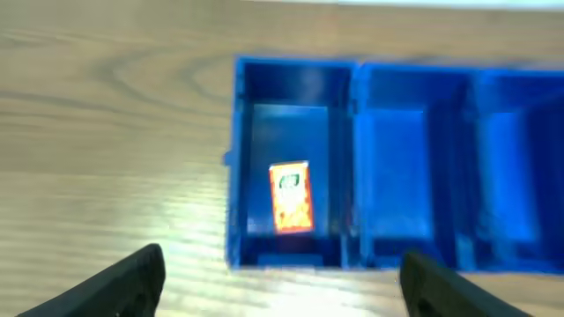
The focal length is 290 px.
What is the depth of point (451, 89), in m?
0.255
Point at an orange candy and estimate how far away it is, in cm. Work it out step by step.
Position in the image: (291, 197)
Edge pixels: (288, 162), (294, 232)
Size in the image = √((294 − 288)² + (232 − 162)²) = 70 px
Physical size ≈ 6.4 cm
Depth = focal length × physical size / size in the image = 290 × 6.4 / 70 = 26.5 cm
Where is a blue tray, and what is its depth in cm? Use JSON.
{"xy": [354, 88], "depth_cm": 22.5}
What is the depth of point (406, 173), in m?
0.293
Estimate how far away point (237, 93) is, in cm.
22.3
